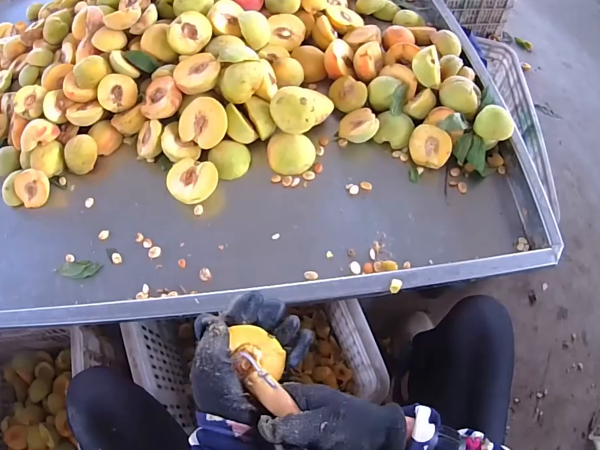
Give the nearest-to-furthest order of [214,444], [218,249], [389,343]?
[214,444]
[218,249]
[389,343]

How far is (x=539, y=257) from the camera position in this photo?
0.448 m

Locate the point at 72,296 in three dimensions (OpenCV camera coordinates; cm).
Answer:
(-30.3, 9.3, 47.2)

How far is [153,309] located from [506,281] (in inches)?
32.12

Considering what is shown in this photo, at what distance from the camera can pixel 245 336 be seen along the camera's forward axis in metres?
0.345

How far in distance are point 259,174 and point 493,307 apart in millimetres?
349

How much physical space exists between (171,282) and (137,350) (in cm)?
17.7

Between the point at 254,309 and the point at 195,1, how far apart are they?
49.4 cm

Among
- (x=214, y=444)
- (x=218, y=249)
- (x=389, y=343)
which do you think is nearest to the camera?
(x=214, y=444)

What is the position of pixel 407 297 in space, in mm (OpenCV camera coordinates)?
(242, 158, 874)

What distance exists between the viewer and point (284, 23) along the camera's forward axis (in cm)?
61.6

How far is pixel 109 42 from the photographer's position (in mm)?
542

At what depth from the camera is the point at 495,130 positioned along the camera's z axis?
51.4cm

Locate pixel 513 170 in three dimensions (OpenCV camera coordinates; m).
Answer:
(0.316, -0.084, 0.534)

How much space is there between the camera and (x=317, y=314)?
78.9cm

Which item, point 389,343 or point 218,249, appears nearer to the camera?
point 218,249

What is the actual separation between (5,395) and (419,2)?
1255 millimetres

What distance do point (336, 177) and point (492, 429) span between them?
1.253ft

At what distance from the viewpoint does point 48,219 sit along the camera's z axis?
528 millimetres

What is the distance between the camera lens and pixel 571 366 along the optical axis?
2.634 ft

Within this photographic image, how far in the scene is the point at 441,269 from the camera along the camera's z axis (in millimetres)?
444
